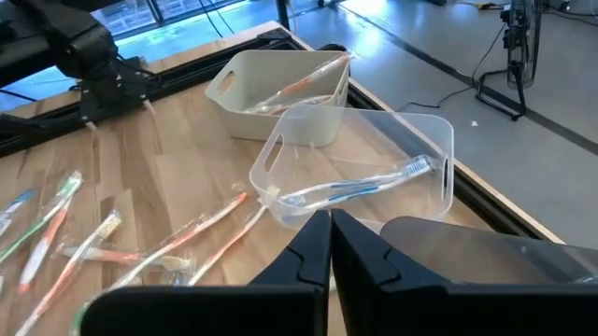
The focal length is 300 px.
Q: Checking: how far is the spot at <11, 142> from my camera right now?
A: Roughly 0.533 meters.
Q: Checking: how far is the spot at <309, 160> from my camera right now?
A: Roughly 0.428 meters.
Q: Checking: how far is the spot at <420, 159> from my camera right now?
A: Roughly 0.358 meters.
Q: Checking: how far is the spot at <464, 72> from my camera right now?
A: Roughly 1.967 meters.
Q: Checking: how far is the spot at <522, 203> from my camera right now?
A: Roughly 1.262 meters.
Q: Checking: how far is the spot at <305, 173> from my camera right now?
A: Roughly 0.412 meters.
